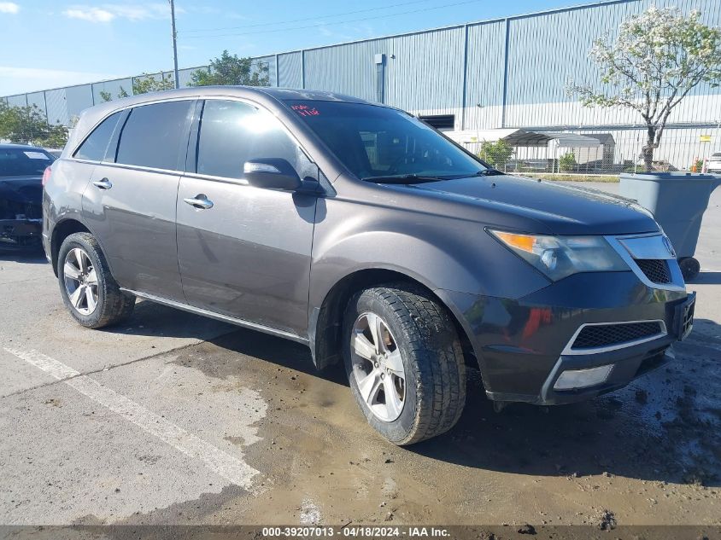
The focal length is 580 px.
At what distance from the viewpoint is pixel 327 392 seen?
378 cm

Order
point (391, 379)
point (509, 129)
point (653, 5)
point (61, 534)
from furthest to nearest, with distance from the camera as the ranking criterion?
point (509, 129), point (653, 5), point (391, 379), point (61, 534)

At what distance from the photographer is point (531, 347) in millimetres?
2590

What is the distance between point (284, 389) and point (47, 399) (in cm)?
148

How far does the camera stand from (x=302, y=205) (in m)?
3.29

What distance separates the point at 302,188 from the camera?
3.27 metres

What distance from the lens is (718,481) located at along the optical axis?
9.16 ft

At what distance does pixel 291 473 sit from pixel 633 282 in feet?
6.18

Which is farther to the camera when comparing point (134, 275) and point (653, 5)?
point (653, 5)

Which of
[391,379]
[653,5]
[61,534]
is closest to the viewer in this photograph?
[61,534]

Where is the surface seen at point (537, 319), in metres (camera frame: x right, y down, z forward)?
(0.79, 0.22, 2.56)

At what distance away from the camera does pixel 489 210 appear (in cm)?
276

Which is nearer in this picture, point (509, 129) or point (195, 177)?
point (195, 177)

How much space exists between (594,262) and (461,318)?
663 millimetres

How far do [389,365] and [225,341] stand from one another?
2.15 meters

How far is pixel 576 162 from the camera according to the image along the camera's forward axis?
27648mm

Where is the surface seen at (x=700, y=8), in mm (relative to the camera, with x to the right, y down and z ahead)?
(18299, -14087, 31090)

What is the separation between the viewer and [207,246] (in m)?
3.73

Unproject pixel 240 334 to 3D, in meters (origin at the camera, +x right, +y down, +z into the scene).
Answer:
(-1.02, 0.55, 4.88)

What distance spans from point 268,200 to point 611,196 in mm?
2089

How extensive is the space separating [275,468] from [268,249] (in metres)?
1.23

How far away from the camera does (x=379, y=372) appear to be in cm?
310

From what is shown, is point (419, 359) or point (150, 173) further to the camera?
point (150, 173)
